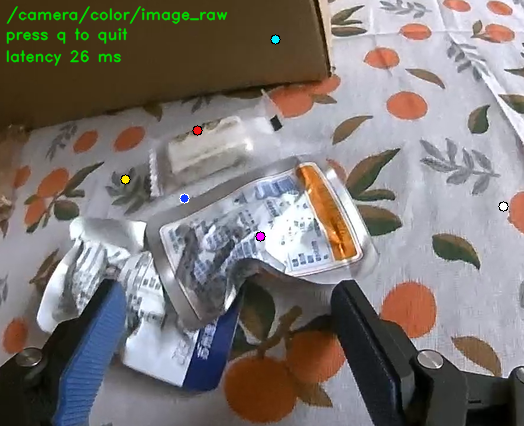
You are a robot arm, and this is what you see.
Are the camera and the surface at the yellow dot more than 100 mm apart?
yes
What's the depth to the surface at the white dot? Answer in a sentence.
The distance from the camera to the surface at the white dot is 126 mm.
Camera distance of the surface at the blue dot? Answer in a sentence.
From the viewpoint of this photo, the surface at the blue dot is 171 mm away.
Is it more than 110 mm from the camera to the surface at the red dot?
yes
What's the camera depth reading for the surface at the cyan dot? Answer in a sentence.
The distance between the camera and the surface at the cyan dot comes out to 168 mm.
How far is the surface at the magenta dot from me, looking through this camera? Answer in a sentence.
The range from the camera to the surface at the magenta dot is 131 mm.
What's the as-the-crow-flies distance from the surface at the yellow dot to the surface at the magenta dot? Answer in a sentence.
The distance of the surface at the yellow dot from the surface at the magenta dot is about 99 mm.
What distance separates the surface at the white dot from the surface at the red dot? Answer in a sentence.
The estimated distance from the surface at the red dot to the surface at the white dot is 145 mm.
